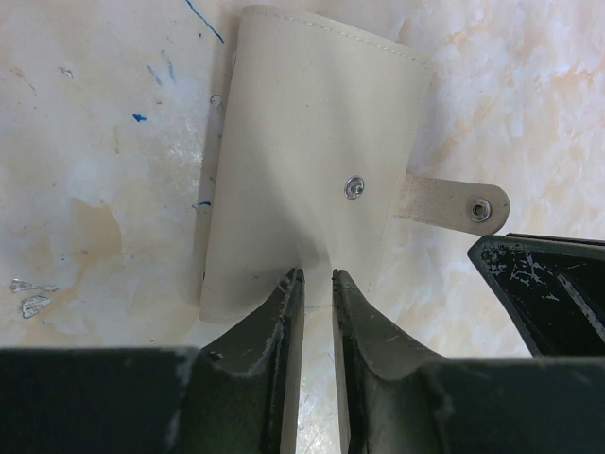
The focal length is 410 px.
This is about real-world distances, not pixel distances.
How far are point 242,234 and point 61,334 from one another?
0.06m

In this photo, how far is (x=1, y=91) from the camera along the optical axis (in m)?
0.11

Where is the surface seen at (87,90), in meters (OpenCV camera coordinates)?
(-0.062, -0.039, 0.119)

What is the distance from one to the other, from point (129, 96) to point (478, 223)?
0.441ft

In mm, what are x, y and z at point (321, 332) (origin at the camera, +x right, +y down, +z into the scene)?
(9, 46, 180)

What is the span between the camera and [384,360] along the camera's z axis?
73 mm

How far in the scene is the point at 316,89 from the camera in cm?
13.1

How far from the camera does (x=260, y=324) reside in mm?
95

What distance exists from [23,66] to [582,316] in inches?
7.31

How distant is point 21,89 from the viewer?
4.39 inches

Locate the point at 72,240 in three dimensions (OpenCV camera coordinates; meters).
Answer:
(-0.069, 0.004, 0.124)

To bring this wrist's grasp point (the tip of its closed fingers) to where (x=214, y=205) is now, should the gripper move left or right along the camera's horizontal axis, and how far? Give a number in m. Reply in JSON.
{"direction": "left", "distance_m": 0.035}

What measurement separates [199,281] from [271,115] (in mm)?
63

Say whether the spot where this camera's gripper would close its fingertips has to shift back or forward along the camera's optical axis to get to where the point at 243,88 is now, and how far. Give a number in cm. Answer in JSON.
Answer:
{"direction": "back", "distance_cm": 2.1}

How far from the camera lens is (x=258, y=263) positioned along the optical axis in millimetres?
142

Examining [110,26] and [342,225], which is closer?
[110,26]

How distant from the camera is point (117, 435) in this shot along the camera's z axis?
3.0 centimetres

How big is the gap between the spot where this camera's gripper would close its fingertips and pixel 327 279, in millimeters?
11

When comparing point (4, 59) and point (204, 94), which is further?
point (204, 94)

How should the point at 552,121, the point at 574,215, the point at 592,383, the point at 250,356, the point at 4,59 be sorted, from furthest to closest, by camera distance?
the point at 574,215 → the point at 552,121 → the point at 4,59 → the point at 250,356 → the point at 592,383

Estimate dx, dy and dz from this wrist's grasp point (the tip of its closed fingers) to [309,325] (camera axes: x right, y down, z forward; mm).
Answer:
(-2, 23, 26)

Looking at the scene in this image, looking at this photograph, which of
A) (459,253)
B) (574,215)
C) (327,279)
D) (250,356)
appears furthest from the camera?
(574,215)

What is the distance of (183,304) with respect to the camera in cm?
14.5

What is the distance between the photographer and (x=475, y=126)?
8.26 inches

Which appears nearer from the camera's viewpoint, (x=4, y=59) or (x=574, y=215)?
(x=4, y=59)

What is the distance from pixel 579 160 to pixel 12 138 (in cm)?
31.4

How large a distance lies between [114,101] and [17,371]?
0.11 m
